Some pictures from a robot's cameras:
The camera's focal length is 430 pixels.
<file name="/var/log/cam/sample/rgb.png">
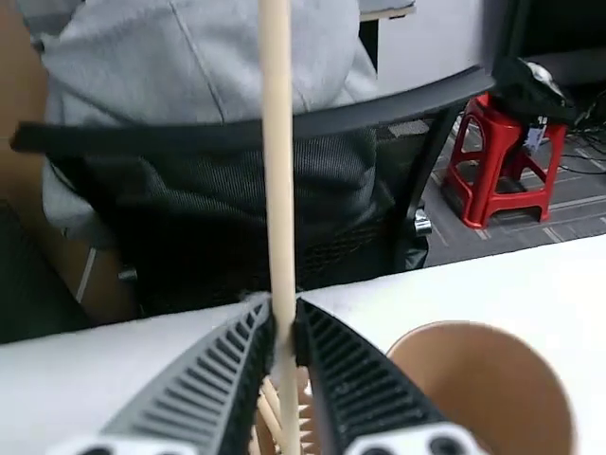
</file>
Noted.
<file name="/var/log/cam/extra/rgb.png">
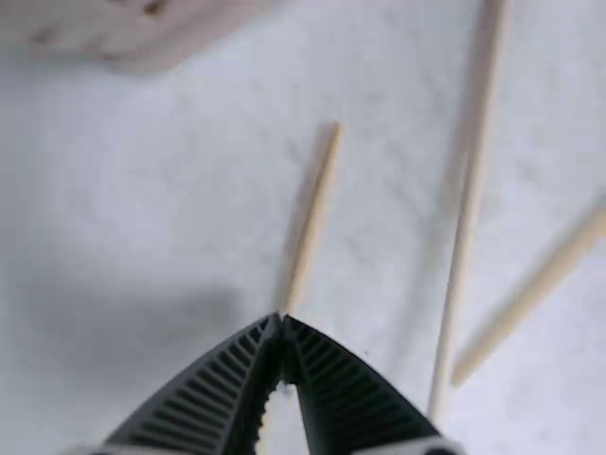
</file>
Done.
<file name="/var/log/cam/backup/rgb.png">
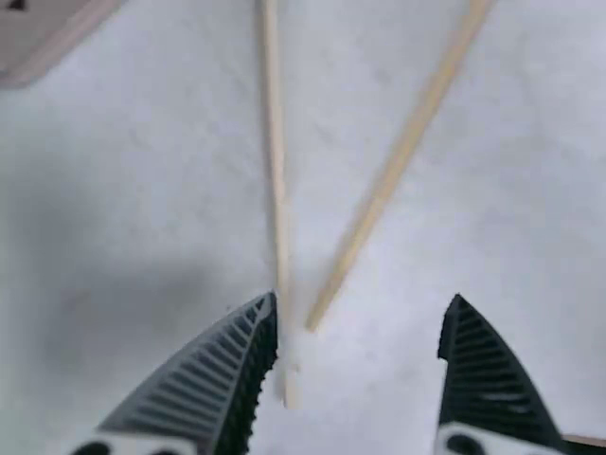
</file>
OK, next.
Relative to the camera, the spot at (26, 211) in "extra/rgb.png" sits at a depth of 12.1 cm.
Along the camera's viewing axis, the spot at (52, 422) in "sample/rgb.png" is 34.1 cm out.
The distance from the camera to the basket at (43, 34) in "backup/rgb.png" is 14.0 cm.
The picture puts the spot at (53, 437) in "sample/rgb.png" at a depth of 33.2 cm.
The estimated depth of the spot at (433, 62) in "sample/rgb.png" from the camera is 188.1 cm.
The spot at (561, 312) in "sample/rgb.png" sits 36.8 cm from the camera.
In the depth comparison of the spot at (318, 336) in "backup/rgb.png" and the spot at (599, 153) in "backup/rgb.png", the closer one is the spot at (599, 153) in "backup/rgb.png".
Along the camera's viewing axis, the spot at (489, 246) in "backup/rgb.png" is 16.6 cm out.
